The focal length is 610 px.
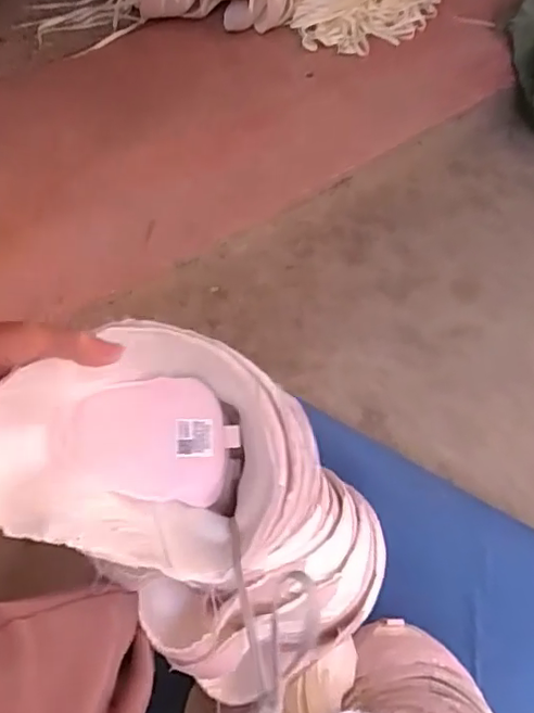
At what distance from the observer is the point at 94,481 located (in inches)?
15.44

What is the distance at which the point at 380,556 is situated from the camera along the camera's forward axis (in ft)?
1.82

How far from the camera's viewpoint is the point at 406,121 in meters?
1.04

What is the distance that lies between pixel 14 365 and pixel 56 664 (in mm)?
157

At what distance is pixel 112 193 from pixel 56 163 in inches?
4.99

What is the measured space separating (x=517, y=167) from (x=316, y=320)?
1.540ft

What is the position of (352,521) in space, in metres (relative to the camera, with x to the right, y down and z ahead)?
(0.068, 0.133, 0.519)

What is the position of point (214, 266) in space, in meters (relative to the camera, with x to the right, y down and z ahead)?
(-0.075, -0.129, 0.853)

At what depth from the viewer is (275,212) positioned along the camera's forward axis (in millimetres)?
883

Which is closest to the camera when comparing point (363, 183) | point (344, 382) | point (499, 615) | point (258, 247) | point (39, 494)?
point (39, 494)

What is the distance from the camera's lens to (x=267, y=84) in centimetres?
109.3

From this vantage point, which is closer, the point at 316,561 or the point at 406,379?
the point at 316,561

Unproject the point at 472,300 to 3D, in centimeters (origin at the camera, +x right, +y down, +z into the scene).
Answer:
(28.4, -8.1, 86.4)

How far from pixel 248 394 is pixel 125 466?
0.309 ft

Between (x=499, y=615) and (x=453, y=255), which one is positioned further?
(x=453, y=255)

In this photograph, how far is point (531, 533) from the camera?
69.3 centimetres

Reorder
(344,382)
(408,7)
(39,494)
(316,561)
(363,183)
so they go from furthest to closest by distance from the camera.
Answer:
(408,7) > (363,183) > (344,382) > (316,561) > (39,494)

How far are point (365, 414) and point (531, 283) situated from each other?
0.34m

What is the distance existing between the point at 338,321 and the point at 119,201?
372 mm

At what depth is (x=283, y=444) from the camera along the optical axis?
41.3 cm

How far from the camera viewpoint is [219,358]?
417 mm

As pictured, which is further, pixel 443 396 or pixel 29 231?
pixel 29 231

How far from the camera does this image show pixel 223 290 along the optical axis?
2.665 ft
